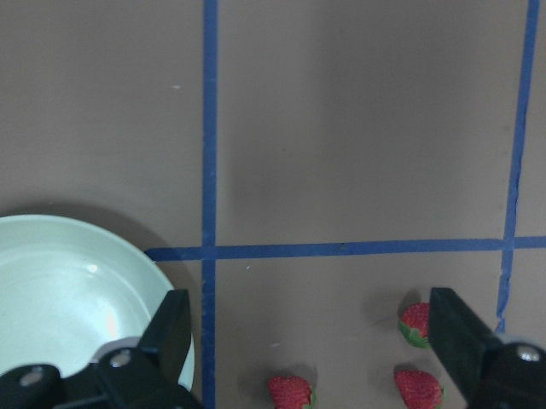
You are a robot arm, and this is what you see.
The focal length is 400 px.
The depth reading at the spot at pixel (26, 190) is 26.6 centimeters.
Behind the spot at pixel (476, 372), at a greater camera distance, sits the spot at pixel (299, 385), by 18.5 centimeters.
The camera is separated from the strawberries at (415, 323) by 29.5 centimeters.
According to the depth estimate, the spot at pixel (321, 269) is 30.3 centimeters from the camera.
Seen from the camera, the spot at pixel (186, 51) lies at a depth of 26.9 centimeters.
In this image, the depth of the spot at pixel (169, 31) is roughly 26.6 centimeters.
